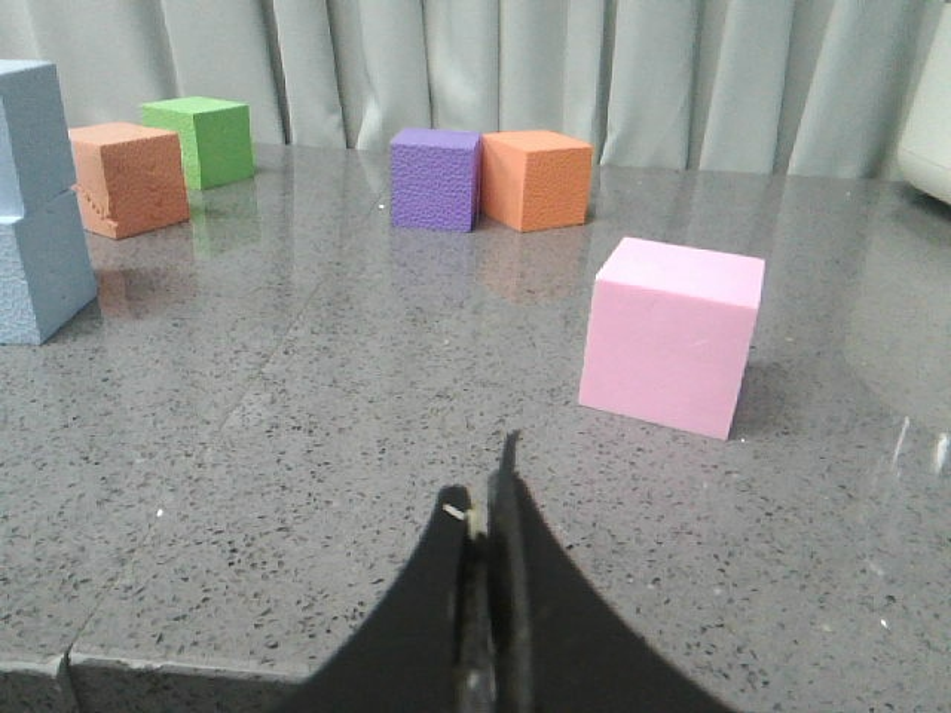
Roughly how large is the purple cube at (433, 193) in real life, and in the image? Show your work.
Real size ≈ 7.6 cm
Edge pixels: (432, 228), (436, 129)
Size in pixels = √((436 - 432)² + (228 - 129)²) = 99 px
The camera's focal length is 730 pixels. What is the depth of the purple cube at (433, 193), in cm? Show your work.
Distance = focal length · real size / size in pixels = 730 · 7.6 / 99 = 56.0 cm
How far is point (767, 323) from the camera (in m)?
0.407
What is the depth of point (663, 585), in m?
0.225
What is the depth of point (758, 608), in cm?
21.8
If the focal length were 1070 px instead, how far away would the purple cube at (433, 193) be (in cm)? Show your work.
Distance = focal length · real size / size in pixels = 1070 · 7.6 / 99 = 82.1 cm
